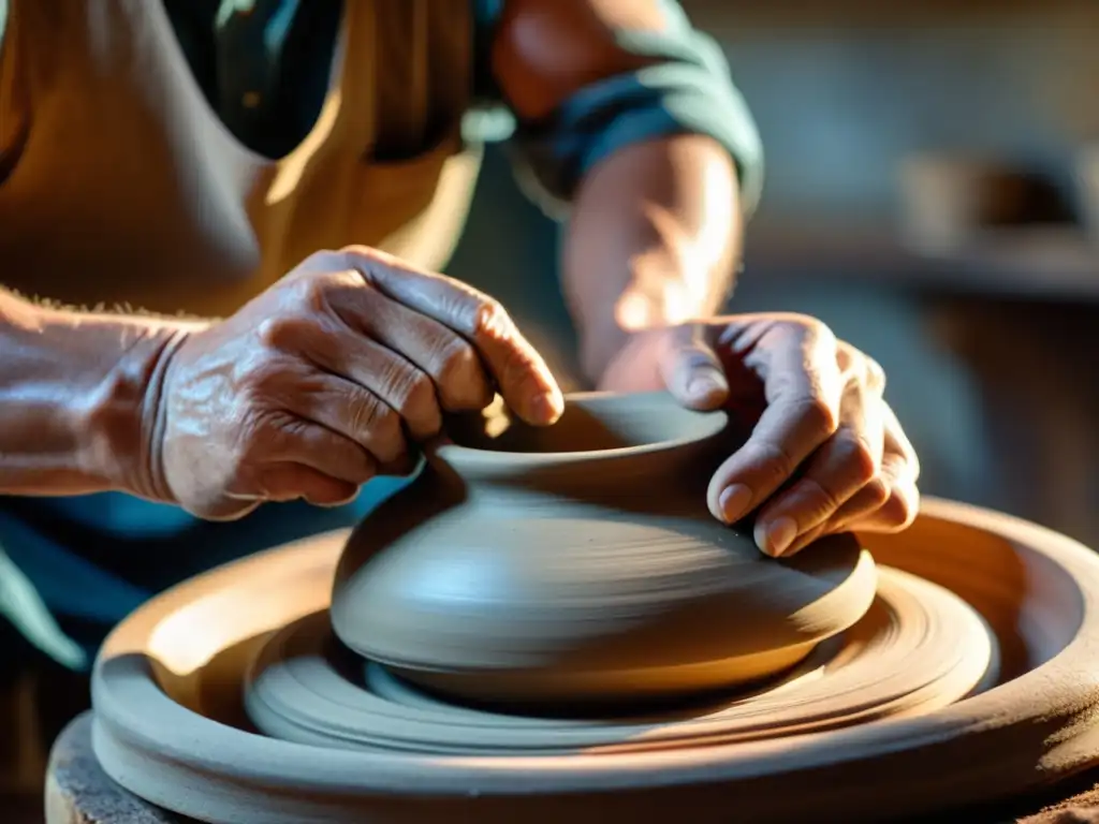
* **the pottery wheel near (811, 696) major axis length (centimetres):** 26.0
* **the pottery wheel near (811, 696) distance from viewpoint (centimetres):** 71.3
